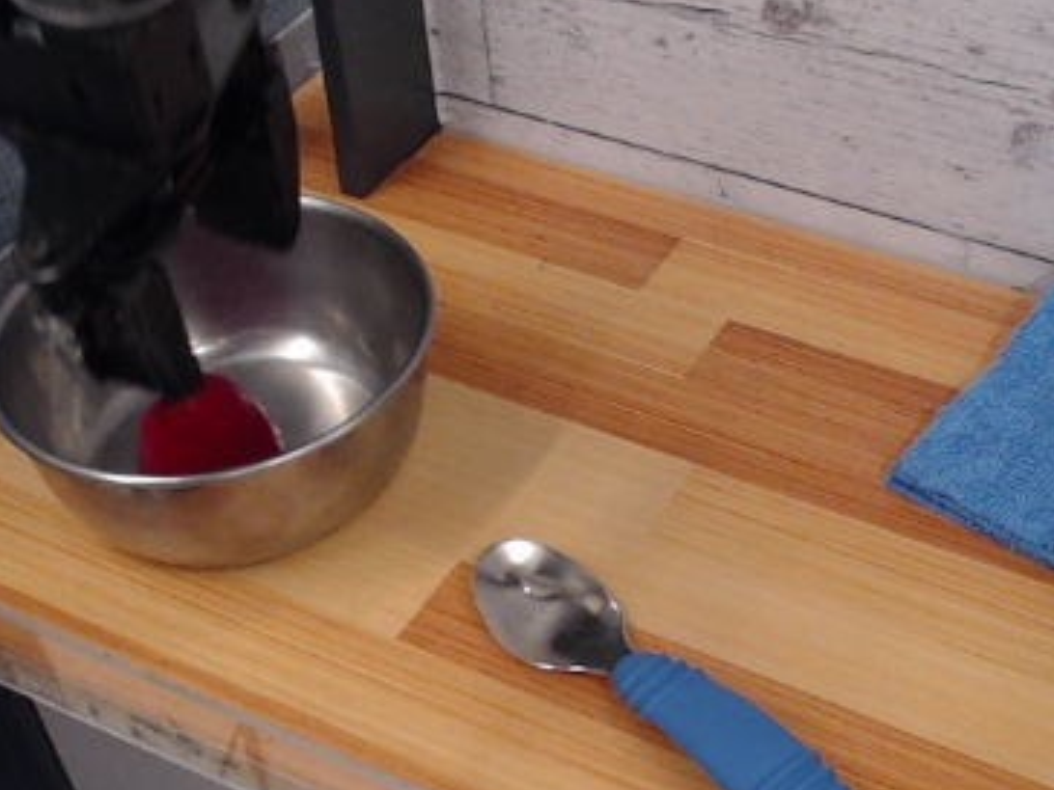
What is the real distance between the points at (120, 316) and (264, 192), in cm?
7.0
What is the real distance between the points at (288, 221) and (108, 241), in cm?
7.4
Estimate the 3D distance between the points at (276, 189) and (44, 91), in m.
0.076
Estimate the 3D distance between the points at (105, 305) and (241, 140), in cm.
6.6
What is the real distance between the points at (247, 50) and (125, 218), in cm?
5.5
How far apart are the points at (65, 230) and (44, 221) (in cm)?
0.5
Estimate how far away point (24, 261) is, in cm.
37.3
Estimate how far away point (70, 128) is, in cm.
39.1
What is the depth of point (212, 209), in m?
0.465
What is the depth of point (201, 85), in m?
0.400
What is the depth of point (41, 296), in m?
0.401
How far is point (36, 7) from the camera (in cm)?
35.5
